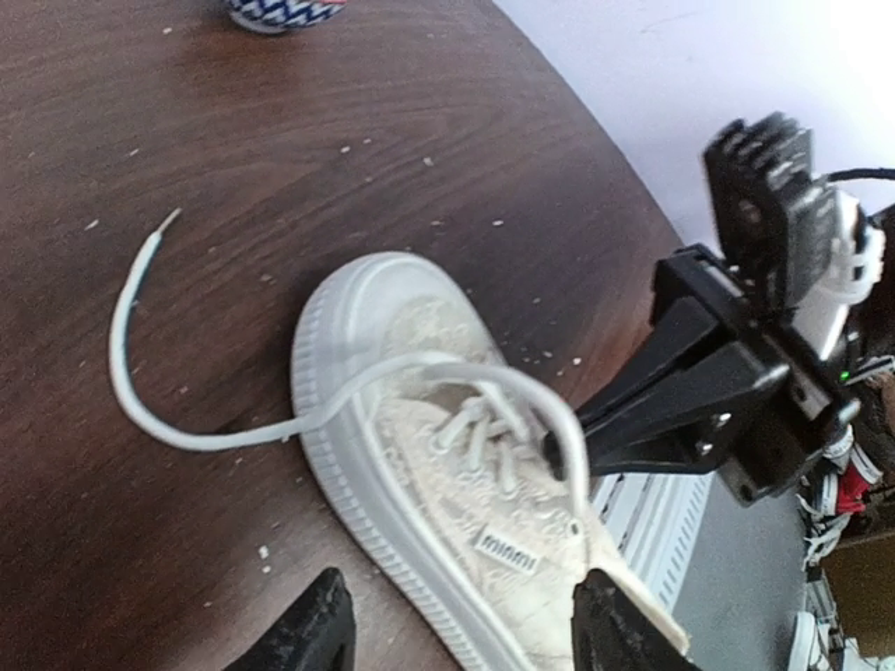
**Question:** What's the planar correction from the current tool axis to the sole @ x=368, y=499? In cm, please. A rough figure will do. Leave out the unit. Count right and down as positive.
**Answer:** -4, 4

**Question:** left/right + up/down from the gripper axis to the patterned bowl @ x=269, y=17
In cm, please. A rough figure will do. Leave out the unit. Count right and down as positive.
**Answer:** -12, -18

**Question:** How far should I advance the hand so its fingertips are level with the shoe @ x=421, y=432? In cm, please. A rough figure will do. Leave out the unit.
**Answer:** 8

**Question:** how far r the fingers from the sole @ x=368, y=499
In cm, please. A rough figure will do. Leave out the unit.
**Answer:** 9

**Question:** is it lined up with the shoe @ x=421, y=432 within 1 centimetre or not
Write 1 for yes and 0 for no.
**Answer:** 0

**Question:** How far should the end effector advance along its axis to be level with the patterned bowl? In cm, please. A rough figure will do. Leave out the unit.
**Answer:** 23

